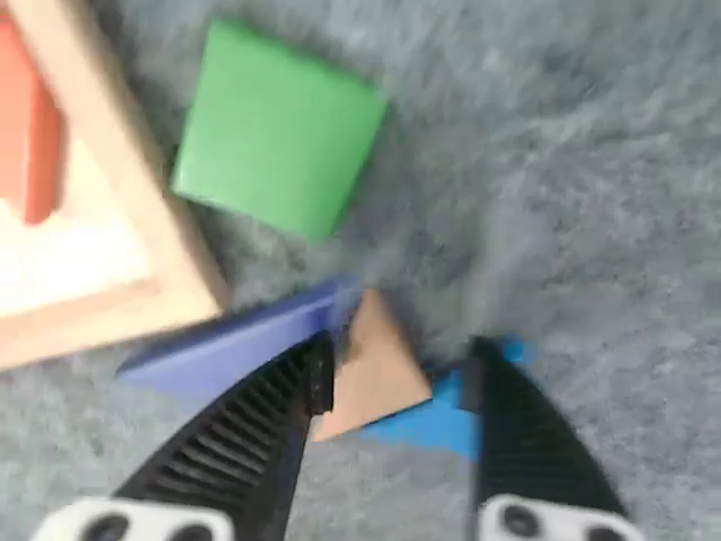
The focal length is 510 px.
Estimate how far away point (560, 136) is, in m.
0.108
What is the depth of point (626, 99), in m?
0.104
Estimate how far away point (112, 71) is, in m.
0.104
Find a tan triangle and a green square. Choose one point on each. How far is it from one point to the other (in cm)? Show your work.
Tan triangle: at (381, 382), depth ≈ 13.0 cm
Green square: at (282, 129), depth ≈ 10.4 cm
Difference across the image ≈ 6.1 cm
Depth difference = 13.0 − 10.4 = 2.6 cm
Total distance = √(difference across the image² + depth difference²) = √(6.1² + 2.6²) = 6.6 cm
